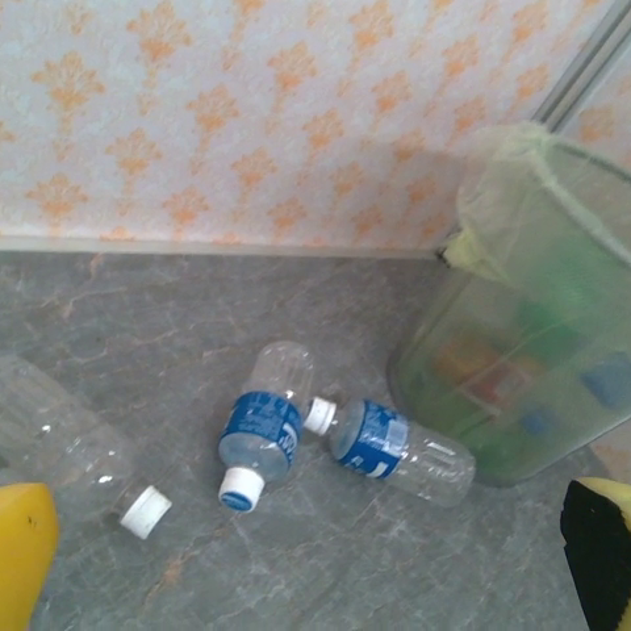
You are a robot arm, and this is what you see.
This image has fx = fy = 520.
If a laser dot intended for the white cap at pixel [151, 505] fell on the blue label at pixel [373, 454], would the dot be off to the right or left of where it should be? right
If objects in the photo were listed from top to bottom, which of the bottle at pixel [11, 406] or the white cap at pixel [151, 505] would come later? the white cap
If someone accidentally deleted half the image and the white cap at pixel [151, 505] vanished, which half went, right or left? left
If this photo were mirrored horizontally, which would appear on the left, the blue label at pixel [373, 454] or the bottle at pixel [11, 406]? the blue label
